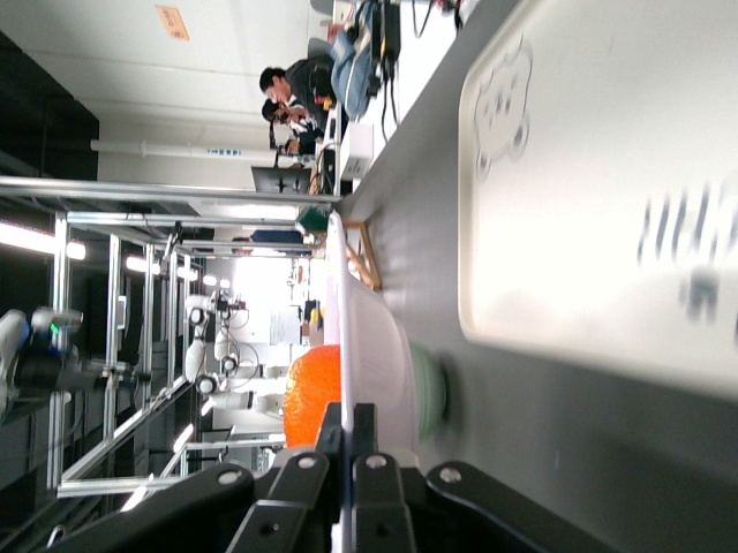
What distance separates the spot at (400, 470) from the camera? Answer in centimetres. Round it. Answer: 12 centimetres
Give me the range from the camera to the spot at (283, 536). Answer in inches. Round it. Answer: 3 inches
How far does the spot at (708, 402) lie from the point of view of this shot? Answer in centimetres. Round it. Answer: 20 centimetres
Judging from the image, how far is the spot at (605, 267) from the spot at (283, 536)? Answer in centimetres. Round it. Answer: 24 centimetres
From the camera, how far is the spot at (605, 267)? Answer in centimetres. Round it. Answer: 26 centimetres
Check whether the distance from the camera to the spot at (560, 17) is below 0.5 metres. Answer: yes
